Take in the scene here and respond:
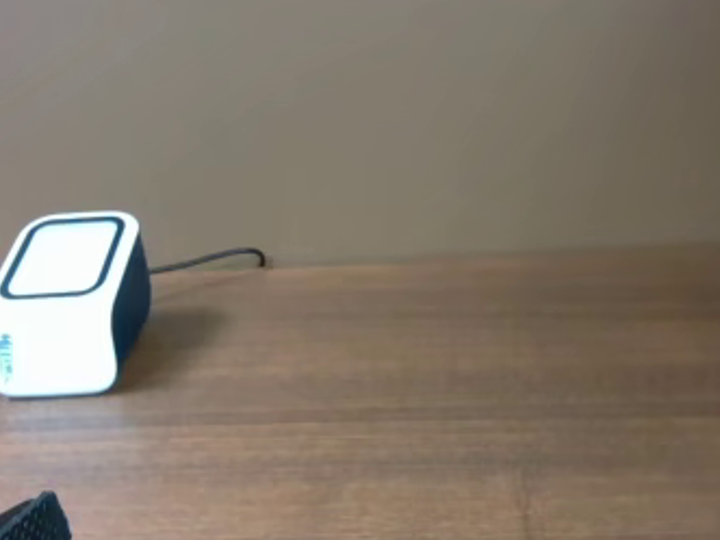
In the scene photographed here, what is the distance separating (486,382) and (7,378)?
0.316 meters

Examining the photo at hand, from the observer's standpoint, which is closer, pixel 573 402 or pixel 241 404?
pixel 573 402

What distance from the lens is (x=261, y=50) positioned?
0.573 meters

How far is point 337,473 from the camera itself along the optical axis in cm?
38.6

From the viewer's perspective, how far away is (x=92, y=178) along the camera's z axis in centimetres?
62.7

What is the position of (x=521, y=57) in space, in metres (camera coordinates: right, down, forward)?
(0.132, -0.172, 0.563)

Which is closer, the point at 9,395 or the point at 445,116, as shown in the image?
the point at 9,395

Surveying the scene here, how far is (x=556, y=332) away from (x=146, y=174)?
37.1 cm

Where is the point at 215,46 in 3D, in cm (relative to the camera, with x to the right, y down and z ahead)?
(-11.4, -17.9, 57.3)

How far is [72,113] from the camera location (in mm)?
603

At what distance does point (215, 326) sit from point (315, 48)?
0.235 meters

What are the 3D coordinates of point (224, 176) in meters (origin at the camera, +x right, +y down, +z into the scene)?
(-0.116, -0.081, 0.621)

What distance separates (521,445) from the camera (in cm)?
39.4

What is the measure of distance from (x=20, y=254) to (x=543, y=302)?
0.385 m

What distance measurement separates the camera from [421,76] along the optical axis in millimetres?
574

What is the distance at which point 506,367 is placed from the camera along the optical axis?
46.8 centimetres

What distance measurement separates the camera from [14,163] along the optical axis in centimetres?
62.5

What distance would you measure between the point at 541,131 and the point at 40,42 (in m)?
0.414

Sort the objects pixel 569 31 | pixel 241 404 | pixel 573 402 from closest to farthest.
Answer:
pixel 573 402 < pixel 241 404 < pixel 569 31

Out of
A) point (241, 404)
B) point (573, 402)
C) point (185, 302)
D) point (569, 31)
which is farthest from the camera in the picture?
point (185, 302)

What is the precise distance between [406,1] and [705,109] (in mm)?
265

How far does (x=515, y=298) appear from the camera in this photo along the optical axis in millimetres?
556

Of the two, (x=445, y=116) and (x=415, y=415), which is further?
(x=445, y=116)
